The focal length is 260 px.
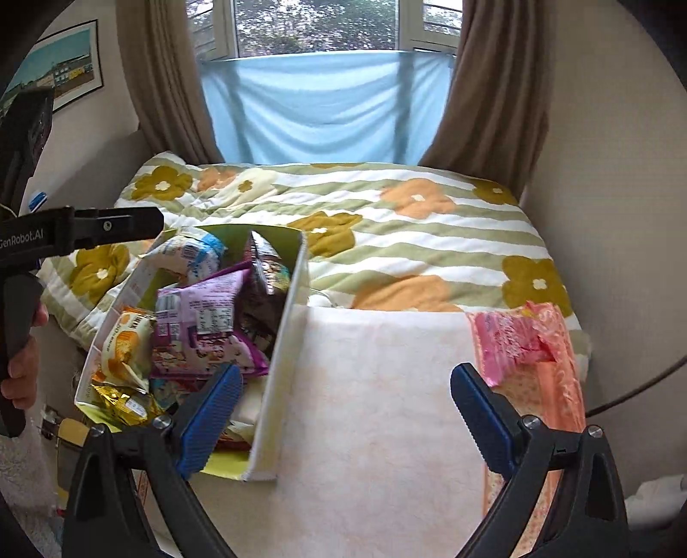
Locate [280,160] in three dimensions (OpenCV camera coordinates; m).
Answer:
(-0.352, -0.744, 1.336)

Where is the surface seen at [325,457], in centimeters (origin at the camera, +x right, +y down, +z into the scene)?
(-1.9, 18.9, 26.0)

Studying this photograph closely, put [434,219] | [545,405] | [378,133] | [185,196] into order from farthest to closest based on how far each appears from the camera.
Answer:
[378,133]
[185,196]
[434,219]
[545,405]

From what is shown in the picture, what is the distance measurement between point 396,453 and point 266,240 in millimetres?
315

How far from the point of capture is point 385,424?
0.282 meters

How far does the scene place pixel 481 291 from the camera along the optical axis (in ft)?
2.029

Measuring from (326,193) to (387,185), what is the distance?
0.239 meters

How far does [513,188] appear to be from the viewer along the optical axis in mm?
1039

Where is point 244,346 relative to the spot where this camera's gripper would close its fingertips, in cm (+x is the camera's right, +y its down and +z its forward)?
(-9.7, 1.6, 11.2)

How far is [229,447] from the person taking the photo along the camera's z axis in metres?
0.240

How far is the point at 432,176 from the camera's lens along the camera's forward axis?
3.287 ft

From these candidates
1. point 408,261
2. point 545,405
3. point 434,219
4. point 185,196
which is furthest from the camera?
point 185,196

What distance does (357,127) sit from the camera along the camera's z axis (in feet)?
3.907

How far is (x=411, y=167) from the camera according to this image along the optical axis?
3.406ft

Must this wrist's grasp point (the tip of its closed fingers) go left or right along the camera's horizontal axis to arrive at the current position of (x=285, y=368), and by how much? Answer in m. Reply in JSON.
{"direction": "left", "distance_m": 0.061}

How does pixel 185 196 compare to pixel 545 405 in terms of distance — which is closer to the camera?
pixel 545 405

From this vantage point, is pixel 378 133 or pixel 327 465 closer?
pixel 327 465

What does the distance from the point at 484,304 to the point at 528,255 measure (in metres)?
0.297

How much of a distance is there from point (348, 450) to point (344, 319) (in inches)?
7.30

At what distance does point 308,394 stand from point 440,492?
204 millimetres

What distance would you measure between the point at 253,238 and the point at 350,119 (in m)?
1.189

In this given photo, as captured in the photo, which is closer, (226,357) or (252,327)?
(226,357)

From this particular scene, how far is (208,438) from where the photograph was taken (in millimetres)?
76

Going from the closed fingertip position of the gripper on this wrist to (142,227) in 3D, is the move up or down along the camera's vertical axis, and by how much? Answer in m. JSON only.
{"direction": "up", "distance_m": 0.070}

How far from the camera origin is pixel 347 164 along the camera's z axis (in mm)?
1061

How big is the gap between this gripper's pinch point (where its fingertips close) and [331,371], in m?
0.213

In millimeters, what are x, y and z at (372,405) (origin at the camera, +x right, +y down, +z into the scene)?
(36, 138, 299)
